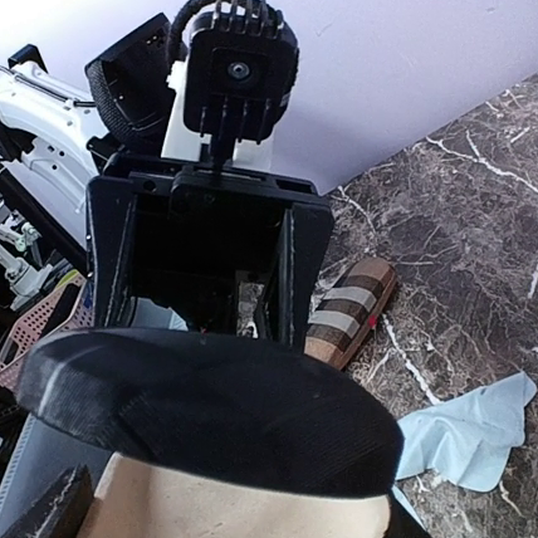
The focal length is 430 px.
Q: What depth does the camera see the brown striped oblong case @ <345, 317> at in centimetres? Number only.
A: 39.5
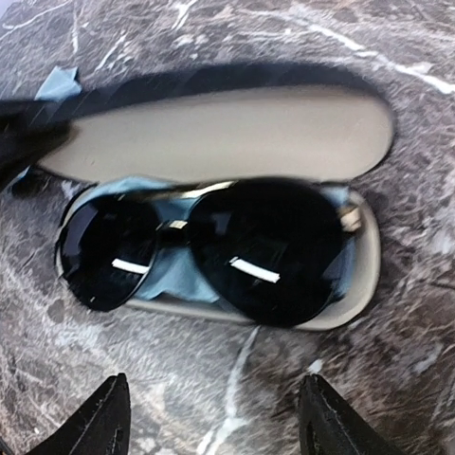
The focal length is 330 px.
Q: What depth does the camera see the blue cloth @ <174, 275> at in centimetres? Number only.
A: 13.6
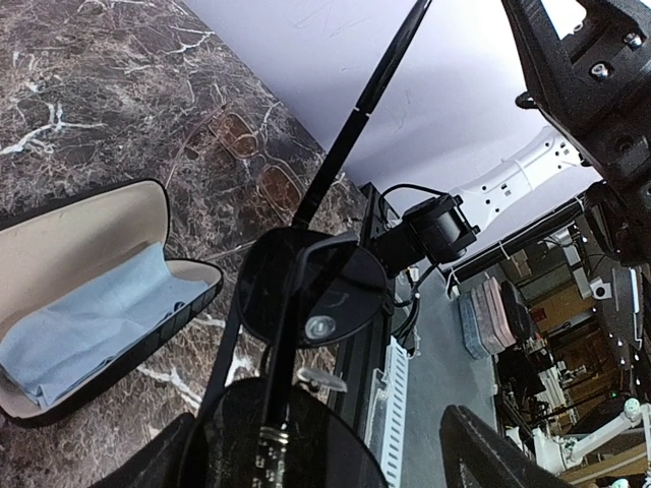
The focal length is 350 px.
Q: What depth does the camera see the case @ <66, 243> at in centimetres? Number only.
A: 16.2
